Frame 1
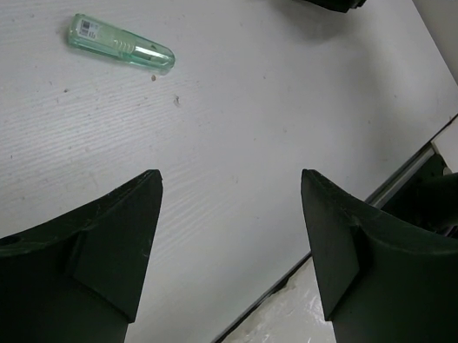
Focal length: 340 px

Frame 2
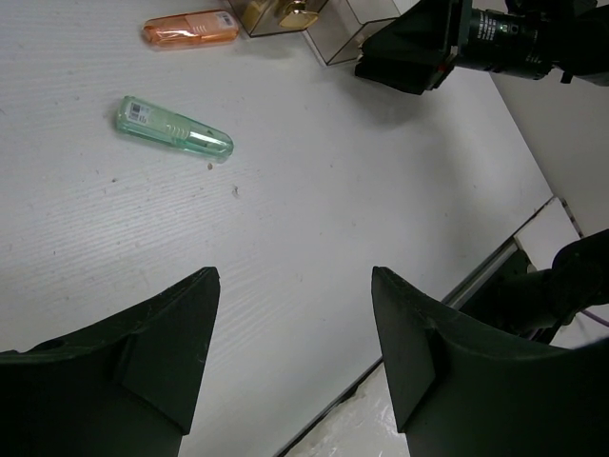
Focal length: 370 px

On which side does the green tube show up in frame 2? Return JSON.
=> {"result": "left"}
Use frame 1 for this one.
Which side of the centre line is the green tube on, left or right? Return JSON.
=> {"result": "left"}
